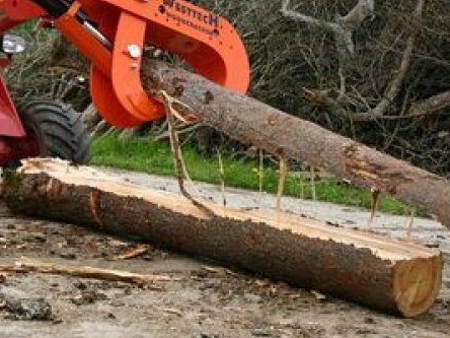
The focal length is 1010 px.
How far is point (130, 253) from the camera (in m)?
7.066
